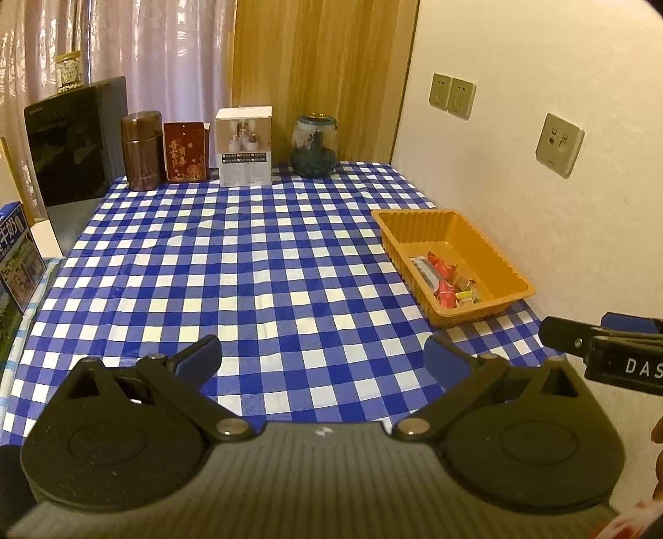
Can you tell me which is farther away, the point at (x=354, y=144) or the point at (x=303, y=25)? The point at (x=354, y=144).
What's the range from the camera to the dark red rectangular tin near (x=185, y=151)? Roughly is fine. 0.69 metres.
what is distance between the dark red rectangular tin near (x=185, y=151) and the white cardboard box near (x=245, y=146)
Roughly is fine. 0.16 metres.
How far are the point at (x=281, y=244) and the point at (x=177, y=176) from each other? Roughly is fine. 0.38 metres.
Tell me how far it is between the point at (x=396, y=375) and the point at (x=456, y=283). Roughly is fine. 0.22 metres.
